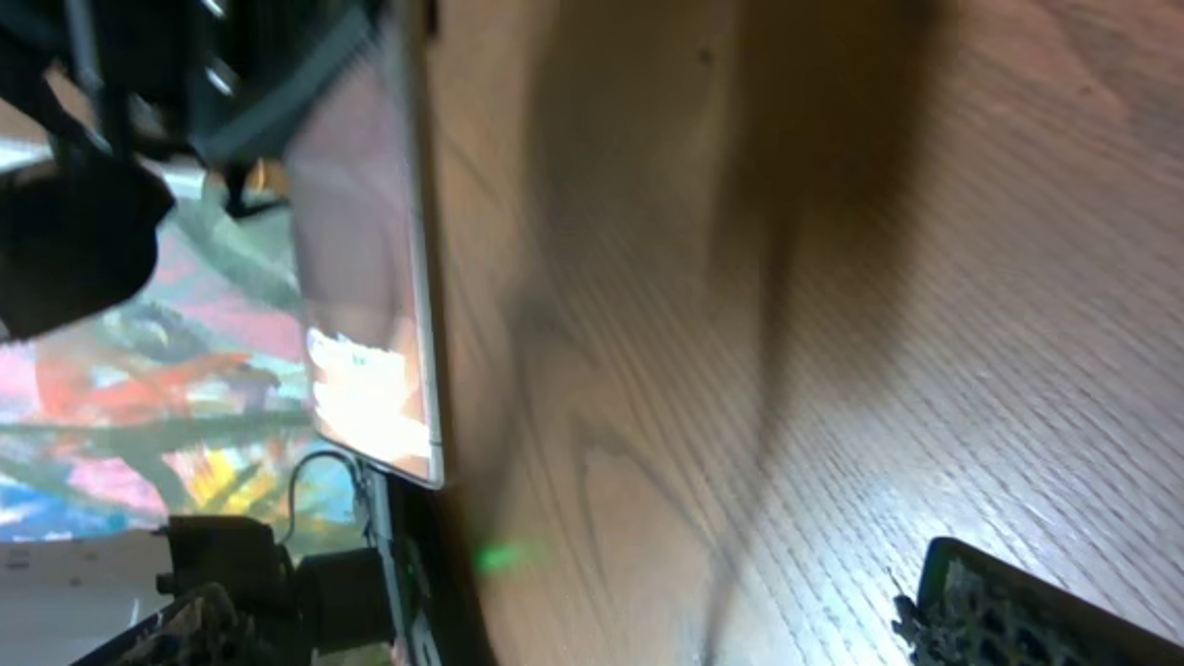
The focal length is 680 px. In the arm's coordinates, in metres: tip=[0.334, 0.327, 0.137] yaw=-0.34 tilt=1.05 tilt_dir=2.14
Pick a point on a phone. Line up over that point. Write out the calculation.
Phone: at (359, 148)
Where the gripper would land: (995, 543)
Offset right in the picture ~ -0.080 m
Offset up in the picture ~ 0.100 m
Picture right, in the arm's axes = (cos(yaw), sin(yaw)) = (cos(-0.34), sin(-0.34)) = (0.943, -0.333)
Picture up, in the arm's axes = (-sin(yaw), cos(yaw)) = (0.333, 0.943)
Move = offset right * picture right + offset up * picture up = -0.080 * (0.943, -0.333) + 0.100 * (0.333, 0.943) = (-0.042, 0.121) m
Goal = tip + move = (0.334, 0.327) + (-0.042, 0.121) = (0.292, 0.448) m
Length of the move = sqrt((-0.042)**2 + 0.121**2) = 0.128 m
Lined up to begin with (within 0.02 m)? 0.128 >= 0.02, so no
